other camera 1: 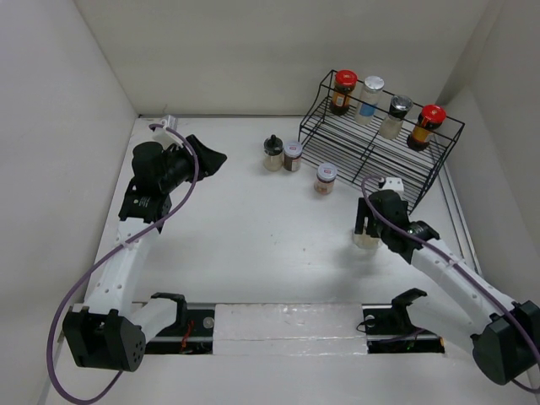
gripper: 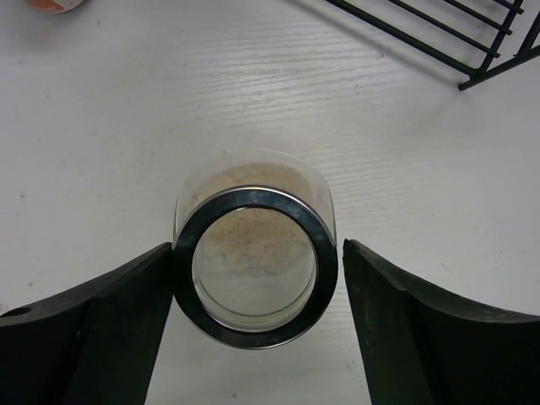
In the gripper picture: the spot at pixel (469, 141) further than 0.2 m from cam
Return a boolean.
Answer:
True
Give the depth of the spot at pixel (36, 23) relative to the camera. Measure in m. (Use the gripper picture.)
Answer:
0.222 m.
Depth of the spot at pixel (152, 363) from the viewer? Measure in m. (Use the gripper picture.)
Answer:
0.117 m.
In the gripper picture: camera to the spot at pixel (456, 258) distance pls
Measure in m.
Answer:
0.245 m.
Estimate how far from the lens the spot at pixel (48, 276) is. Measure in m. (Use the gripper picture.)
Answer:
0.236 m.
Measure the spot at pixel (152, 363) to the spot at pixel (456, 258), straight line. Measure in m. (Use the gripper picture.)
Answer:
0.221 m.
